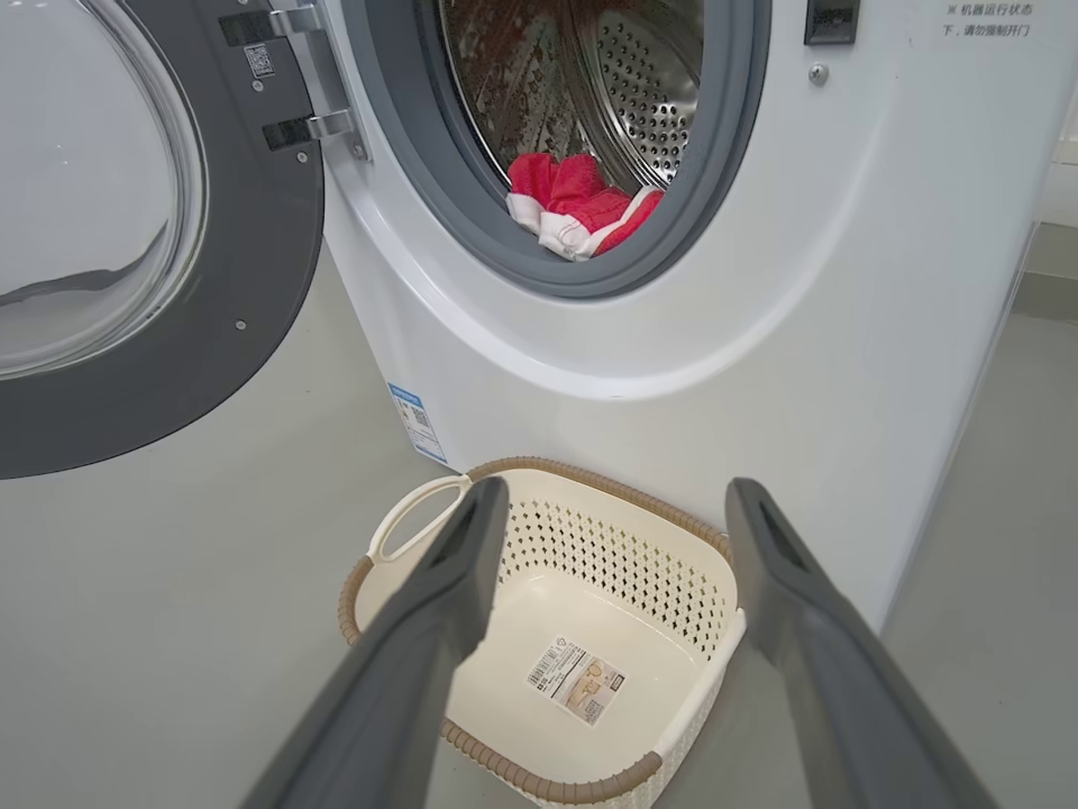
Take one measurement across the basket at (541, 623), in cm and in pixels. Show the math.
Physical span ≈ 22.7 cm
Edges: (465, 753), (624, 485)
Apparent span = √((624 − 465)² + (753 − 485)²) = 312 px
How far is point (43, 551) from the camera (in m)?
0.714
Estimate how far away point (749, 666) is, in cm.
46.9
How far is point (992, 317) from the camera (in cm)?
24.1
